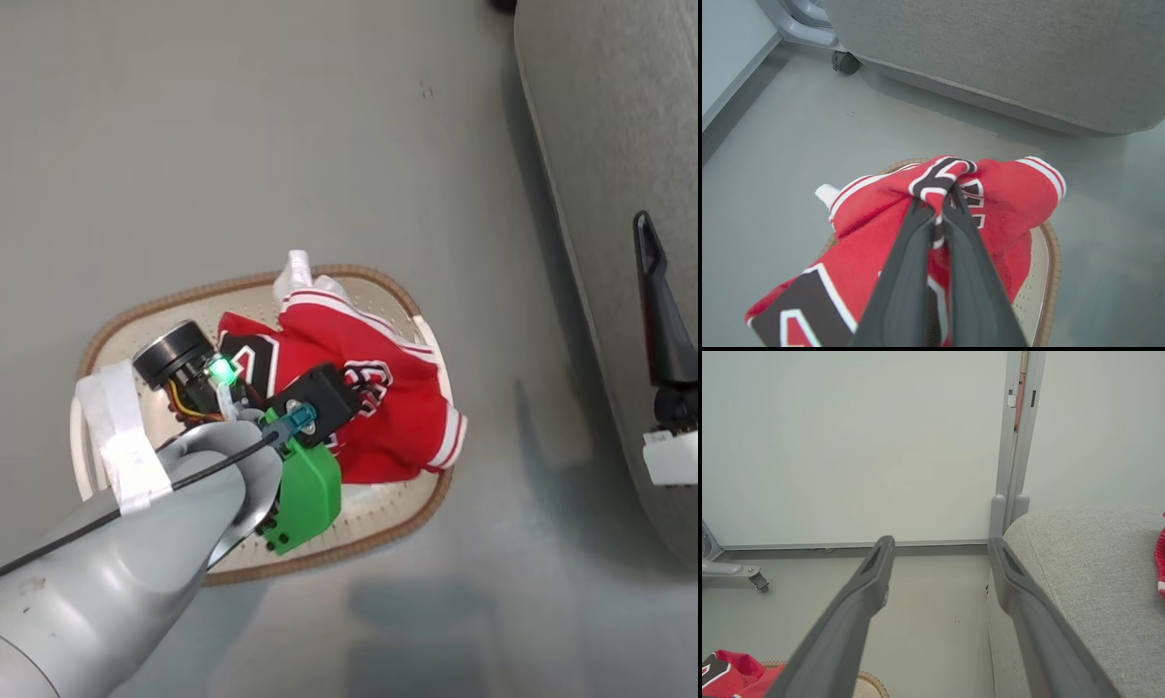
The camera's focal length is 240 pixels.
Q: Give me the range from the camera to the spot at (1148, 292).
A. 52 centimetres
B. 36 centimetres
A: B.
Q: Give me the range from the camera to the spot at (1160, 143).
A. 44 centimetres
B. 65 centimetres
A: A.
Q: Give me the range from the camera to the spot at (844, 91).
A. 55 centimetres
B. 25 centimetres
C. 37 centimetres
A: A.
